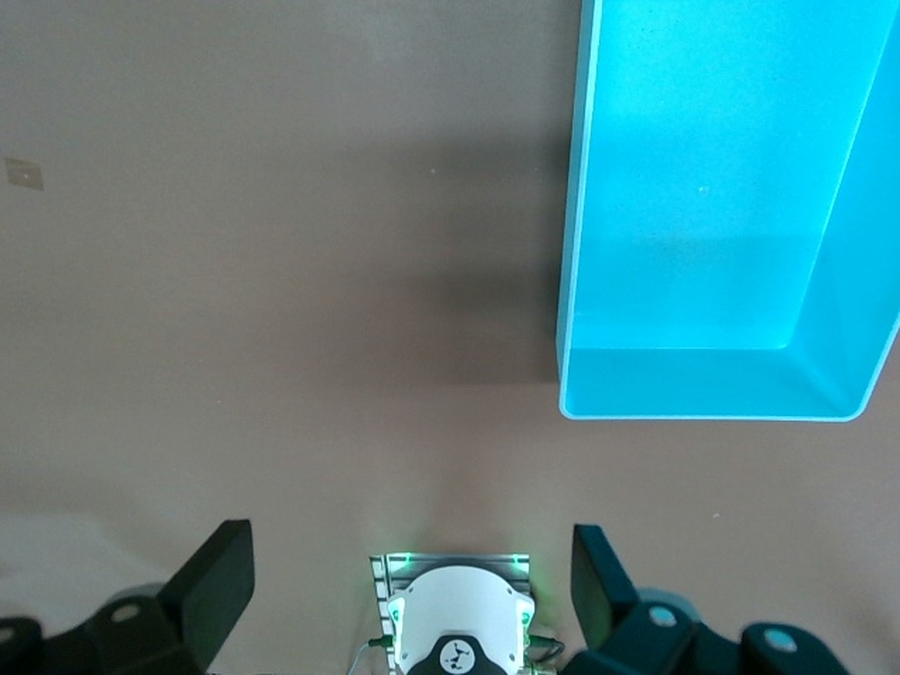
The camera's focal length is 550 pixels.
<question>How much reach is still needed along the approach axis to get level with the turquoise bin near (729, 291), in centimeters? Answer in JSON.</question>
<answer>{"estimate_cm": 33.2}</answer>
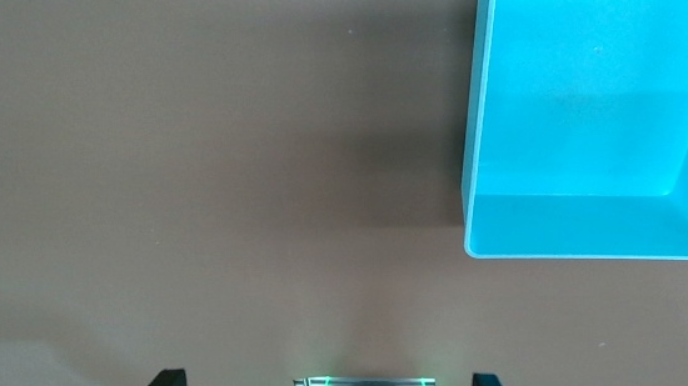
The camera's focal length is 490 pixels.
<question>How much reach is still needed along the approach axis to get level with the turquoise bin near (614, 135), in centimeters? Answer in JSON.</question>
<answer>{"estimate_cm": 32.1}</answer>
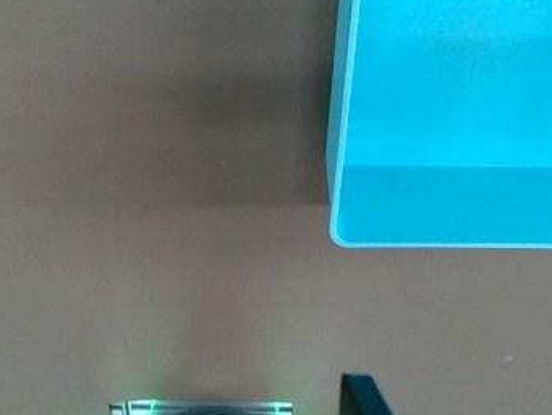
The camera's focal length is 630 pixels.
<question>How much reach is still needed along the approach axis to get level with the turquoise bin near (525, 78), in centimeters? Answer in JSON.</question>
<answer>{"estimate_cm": 32.3}</answer>
